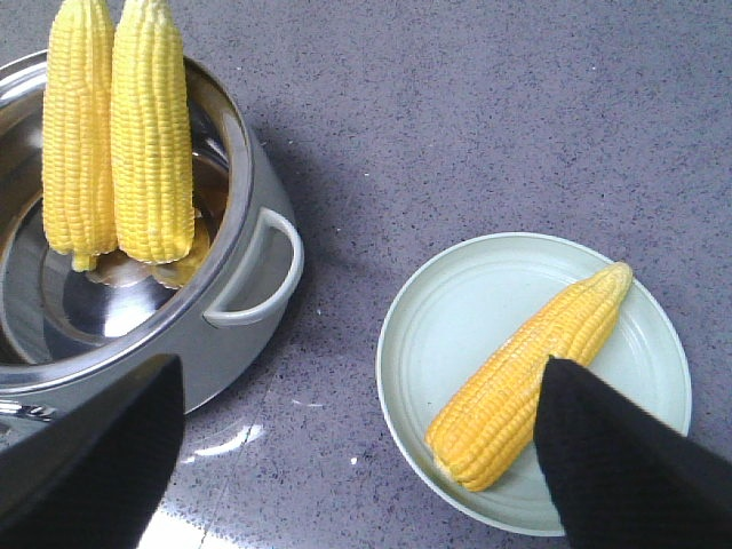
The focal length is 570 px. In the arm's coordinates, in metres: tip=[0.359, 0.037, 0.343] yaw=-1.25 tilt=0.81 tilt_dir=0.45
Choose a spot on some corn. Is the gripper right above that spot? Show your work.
Corn: at (482, 431)
Where the gripper would land: (412, 482)
Gap right in the image ~ 0.043 m
Gap up in the image ~ 0.025 m
Image right, in the arm's axes = (cos(yaw), sin(yaw)) = (cos(-1.25), sin(-1.25)) = (0.315, -0.949)
Image up, in the arm's axes = (-sin(yaw), cos(yaw)) = (0.949, 0.315)
Move = gap right * image right + gap up * image up = 0.043 * (0.315, -0.949) + 0.025 * (0.949, 0.315) = (0.037, -0.033) m
New position = tip + move = (0.359, 0.037) + (0.037, -0.033) = (0.396, 0.004) m
Distance to move = sqrt(0.037**2 + (-0.033)**2) = 0.050 m
Lined up (within 0.02 m)? 0.050 >= 0.02, so no
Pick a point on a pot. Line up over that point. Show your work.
Pot: at (77, 331)
Where the gripper would land: (412, 482)
Gap right in the image ~ -0.235 m
Gap up in the image ~ 0.098 m
Image right, in the arm's axes = (cos(yaw), sin(yaw)) = (cos(-1.25), sin(-1.25)) = (0.315, -0.949)
Image up, in the arm's axes = (-sin(yaw), cos(yaw)) = (0.949, 0.315)
Move = gap right * image right + gap up * image up = -0.235 * (0.315, -0.949) + 0.098 * (0.949, 0.315) = (0.019, 0.254) m
New position = tip + move = (0.359, 0.037) + (0.019, 0.254) = (0.378, 0.291) m
Distance to move = sqrt(0.019**2 + 0.254**2) = 0.255 m
Lined up to begin with (within 0.02 m)? 0.255 >= 0.02, so no
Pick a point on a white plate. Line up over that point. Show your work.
White plate: at (469, 297)
Where the gripper would land: (412, 482)
Gap right in the image ~ 0.044 m
Gap up in the image ~ 0.123 m
Image right, in the arm's axes = (cos(yaw), sin(yaw)) = (cos(-1.25), sin(-1.25)) = (0.315, -0.949)
Image up, in the arm's axes = (-sin(yaw), cos(yaw)) = (0.949, 0.315)
Move = gap right * image right + gap up * image up = 0.044 * (0.315, -0.949) + 0.123 * (0.949, 0.315) = (0.131, -0.003) m
New position = tip + move = (0.359, 0.037) + (0.131, -0.003) = (0.490, 0.034) m
Distance to move = sqrt(0.131**2 + (-0.003)**2) = 0.131 m
Lined up to begin with (within 0.02 m)? 0.131 >= 0.02, so no
